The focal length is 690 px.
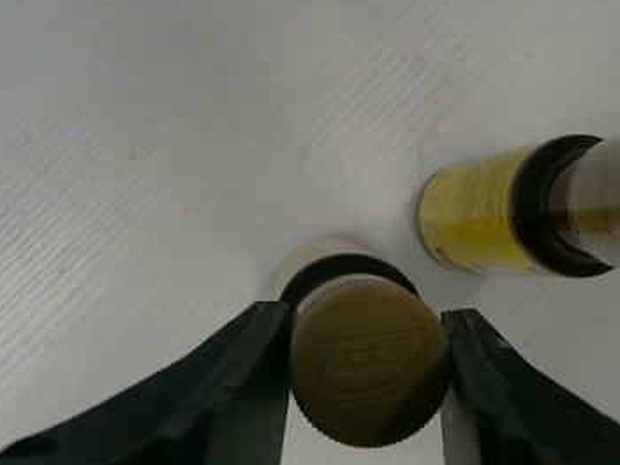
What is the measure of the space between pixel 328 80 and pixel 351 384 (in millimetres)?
166

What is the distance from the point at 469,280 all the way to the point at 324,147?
2.99 inches

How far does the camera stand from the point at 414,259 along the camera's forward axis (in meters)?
0.26

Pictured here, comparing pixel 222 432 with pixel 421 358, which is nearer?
pixel 222 432

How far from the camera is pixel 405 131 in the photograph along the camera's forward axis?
0.866 feet

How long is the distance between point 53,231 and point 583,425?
217 millimetres

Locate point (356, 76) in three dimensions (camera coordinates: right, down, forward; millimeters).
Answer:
(18, -59, 263)

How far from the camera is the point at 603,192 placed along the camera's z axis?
127mm

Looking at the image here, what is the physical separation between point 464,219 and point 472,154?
0.240 ft

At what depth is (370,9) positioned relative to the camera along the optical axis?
26.3 cm

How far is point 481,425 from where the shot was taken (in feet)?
0.27

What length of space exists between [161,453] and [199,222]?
7.48 inches

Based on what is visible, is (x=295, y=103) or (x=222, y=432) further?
(x=295, y=103)

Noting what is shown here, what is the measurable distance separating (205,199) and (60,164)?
0.05m

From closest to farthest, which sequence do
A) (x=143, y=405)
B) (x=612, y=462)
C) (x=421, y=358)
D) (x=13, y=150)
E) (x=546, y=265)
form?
(x=612, y=462) < (x=143, y=405) < (x=421, y=358) < (x=546, y=265) < (x=13, y=150)

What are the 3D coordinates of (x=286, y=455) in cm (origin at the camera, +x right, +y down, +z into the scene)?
(-0.8, 8.4, 25.9)

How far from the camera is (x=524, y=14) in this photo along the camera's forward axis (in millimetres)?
267

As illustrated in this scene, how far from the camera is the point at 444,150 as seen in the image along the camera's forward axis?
0.868ft

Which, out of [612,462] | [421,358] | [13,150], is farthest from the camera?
[13,150]

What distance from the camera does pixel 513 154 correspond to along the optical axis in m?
0.18

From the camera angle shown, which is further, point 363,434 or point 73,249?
point 73,249

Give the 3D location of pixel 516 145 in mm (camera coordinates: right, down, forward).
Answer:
(82, -35, 267)

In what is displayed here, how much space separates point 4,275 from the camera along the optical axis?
25.4 centimetres
